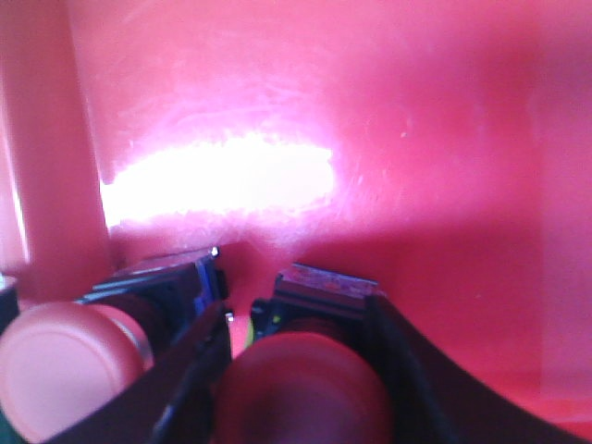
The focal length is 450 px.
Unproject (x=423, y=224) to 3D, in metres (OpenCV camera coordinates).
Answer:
(0.047, 0.005, 0.165)

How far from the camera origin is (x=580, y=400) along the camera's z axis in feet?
0.541

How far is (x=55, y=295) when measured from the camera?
160 millimetres

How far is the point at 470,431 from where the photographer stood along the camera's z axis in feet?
0.202

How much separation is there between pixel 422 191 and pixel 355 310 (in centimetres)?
6.3

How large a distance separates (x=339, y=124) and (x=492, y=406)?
115 millimetres

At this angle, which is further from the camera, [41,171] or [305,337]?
[41,171]

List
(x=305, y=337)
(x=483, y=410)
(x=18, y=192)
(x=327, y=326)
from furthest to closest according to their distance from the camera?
(x=18, y=192)
(x=327, y=326)
(x=305, y=337)
(x=483, y=410)

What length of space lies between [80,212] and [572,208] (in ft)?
0.577

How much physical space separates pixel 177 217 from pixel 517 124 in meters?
0.128

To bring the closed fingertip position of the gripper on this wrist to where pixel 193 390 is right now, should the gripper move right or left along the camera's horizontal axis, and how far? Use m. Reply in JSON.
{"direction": "left", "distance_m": 0.020}

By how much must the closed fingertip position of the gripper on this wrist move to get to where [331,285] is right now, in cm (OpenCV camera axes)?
(0.9, -0.9, 2.6)

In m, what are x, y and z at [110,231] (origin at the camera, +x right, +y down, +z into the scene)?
(-0.073, 0.008, 0.182)

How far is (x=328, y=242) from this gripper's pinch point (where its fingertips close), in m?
0.059

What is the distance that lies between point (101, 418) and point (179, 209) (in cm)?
11.4

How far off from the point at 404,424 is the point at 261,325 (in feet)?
0.188

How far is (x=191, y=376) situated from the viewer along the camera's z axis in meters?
0.081

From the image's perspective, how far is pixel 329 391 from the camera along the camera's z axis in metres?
0.086

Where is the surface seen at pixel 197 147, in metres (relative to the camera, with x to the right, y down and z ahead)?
(-0.036, -0.024, 0.173)

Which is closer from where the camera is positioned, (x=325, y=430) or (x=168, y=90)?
(x=325, y=430)

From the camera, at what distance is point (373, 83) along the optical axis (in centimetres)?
16.2

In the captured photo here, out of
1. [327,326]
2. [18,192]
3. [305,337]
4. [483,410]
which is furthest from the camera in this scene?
[18,192]

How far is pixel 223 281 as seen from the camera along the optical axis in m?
0.173

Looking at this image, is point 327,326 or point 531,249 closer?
point 327,326

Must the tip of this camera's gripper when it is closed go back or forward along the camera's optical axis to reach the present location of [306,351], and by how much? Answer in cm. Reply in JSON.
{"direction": "back", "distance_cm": 2.6}

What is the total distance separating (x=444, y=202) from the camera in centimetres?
16.4

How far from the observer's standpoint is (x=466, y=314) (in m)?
0.167
